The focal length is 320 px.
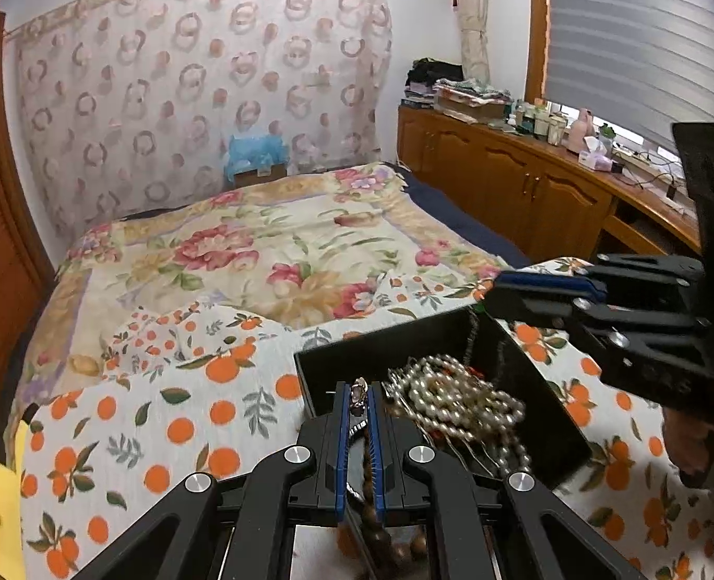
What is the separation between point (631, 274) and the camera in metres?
0.120

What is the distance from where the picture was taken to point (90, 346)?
0.545 m

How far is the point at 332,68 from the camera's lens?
159.3 centimetres

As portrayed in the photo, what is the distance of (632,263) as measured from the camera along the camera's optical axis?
12.9 centimetres

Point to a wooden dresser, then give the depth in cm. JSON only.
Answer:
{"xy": [541, 186], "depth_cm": 119.1}

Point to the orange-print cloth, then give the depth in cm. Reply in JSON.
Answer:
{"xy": [161, 426], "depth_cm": 18.3}

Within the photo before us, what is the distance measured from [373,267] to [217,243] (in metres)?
0.493

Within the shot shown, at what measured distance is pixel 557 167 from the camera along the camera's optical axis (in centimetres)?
109.0

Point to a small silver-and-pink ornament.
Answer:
(357, 391)

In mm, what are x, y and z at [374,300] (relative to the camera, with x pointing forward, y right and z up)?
(630, 34, -20)

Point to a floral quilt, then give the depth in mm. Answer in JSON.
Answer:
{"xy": [265, 249], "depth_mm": 890}

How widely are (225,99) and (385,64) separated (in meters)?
1.011

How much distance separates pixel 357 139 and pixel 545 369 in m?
1.985

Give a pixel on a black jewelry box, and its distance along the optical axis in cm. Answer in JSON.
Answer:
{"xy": [558, 417], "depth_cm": 14.5}

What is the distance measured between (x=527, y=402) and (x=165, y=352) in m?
0.612

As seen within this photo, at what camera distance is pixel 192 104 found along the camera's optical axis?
4.622 ft

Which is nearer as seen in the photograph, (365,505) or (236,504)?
(236,504)

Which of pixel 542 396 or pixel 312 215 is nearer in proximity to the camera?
pixel 542 396

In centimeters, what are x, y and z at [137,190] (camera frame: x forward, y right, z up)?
(151.1, -129.6, 61.3)

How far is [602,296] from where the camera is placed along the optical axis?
0.121m

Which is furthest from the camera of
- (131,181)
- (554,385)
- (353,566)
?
(131,181)

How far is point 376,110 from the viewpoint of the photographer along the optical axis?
6.230ft
